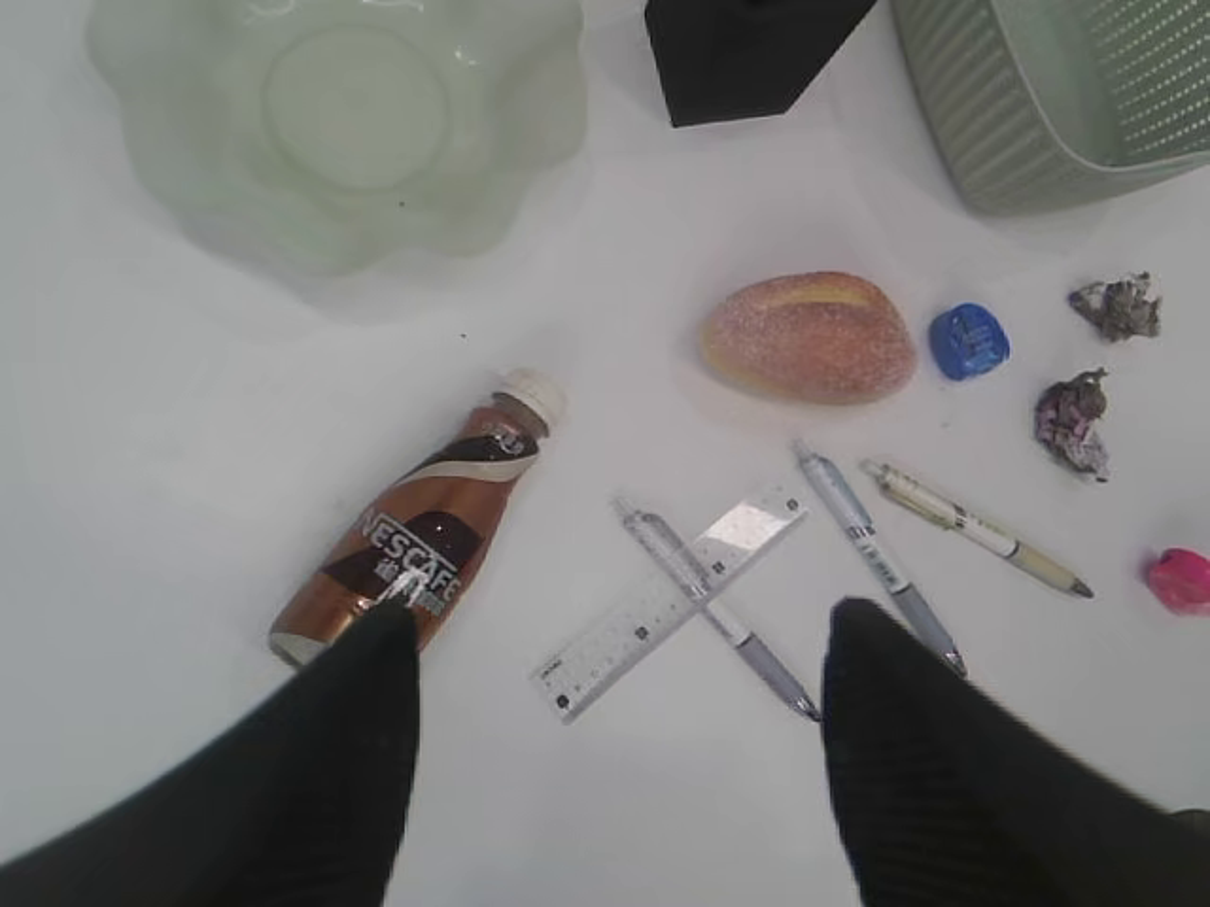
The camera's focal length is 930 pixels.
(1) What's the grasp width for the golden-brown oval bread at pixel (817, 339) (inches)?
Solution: A gripper closing on the golden-brown oval bread at pixel (817, 339) needs an opening of about 2.4 in.
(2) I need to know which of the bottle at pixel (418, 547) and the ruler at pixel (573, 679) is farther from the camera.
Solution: Of the bottle at pixel (418, 547) and the ruler at pixel (573, 679), the camera is farther from the ruler.
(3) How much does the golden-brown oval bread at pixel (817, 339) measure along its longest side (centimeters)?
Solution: A ruler laid along the golden-brown oval bread at pixel (817, 339) would read about 10.1 cm.
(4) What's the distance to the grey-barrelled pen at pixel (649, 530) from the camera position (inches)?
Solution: Seen from the camera, the grey-barrelled pen at pixel (649, 530) lies at a depth of 18.2 in.
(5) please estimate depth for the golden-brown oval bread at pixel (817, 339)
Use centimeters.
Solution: The golden-brown oval bread at pixel (817, 339) sits 44.3 cm from the camera.
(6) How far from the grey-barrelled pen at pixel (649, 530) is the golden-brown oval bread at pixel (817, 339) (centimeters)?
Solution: Going straight from the golden-brown oval bread at pixel (817, 339) to the grey-barrelled pen at pixel (649, 530) covers 12.4 cm.
